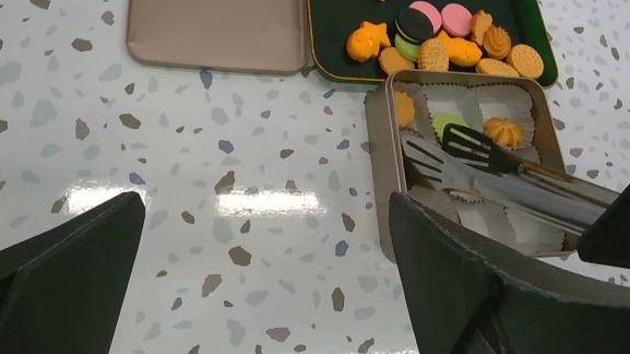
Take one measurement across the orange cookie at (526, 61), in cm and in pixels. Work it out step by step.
Actual size ≈ 4.7 cm
Edge pixels: (512, 47), (540, 75)
Apparent size = sqrt((540 - 512)^2 + (75 - 47)^2) = 40 px
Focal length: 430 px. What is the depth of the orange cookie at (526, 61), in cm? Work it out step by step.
Depth = focal length * actual size / apparent size = 430 * 4.7 / 40 = 50.5 cm
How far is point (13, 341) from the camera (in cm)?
7.7
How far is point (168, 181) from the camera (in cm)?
38.7
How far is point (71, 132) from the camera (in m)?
0.381
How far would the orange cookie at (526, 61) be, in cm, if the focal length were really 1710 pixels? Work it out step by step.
Depth = focal length * actual size / apparent size = 1710 * 4.7 / 40 = 200.9 cm
